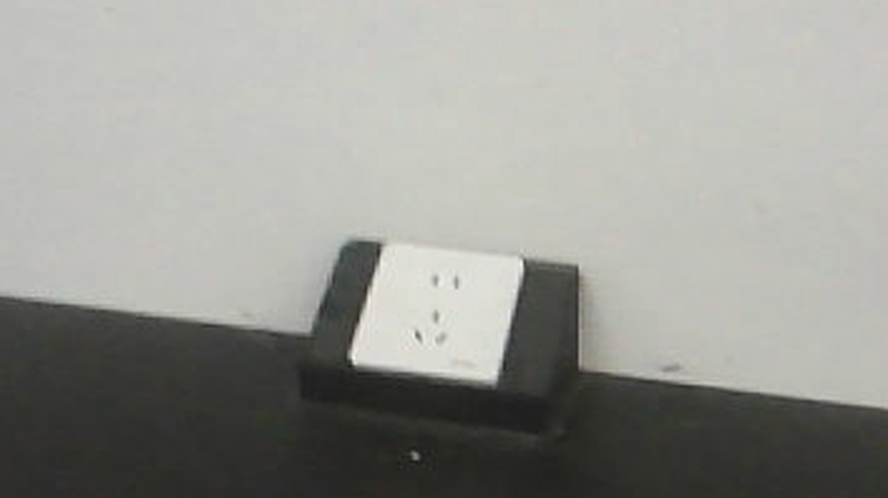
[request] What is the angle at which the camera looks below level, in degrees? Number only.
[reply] 20
